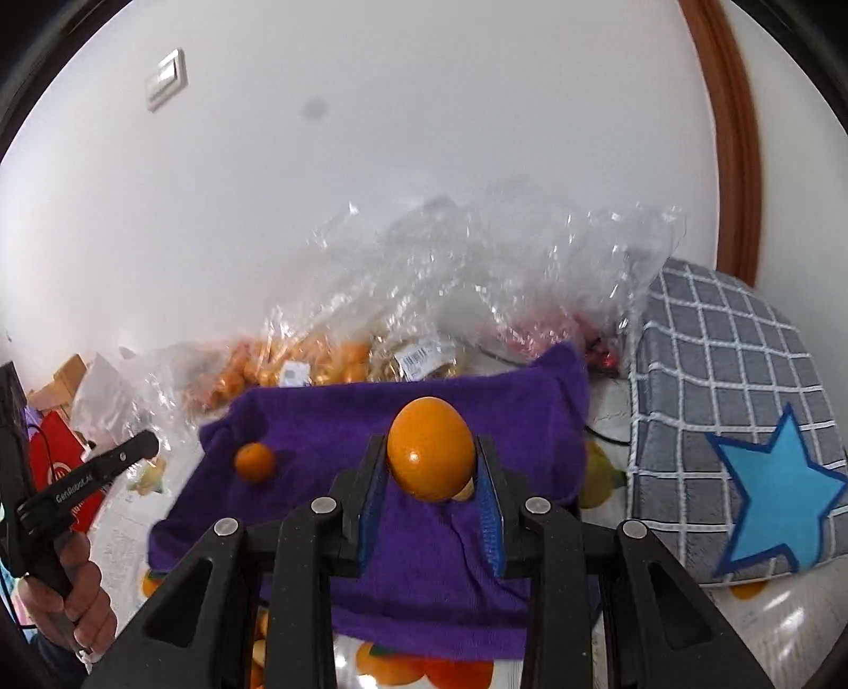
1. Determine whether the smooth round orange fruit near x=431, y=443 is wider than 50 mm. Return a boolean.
false
